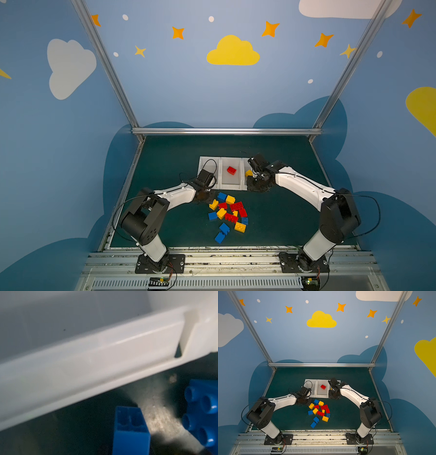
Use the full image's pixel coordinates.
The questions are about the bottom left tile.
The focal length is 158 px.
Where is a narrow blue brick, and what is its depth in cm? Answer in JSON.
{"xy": [130, 446], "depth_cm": 7.0}
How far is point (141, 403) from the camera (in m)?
0.101
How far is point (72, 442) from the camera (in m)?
0.096
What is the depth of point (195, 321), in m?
0.052
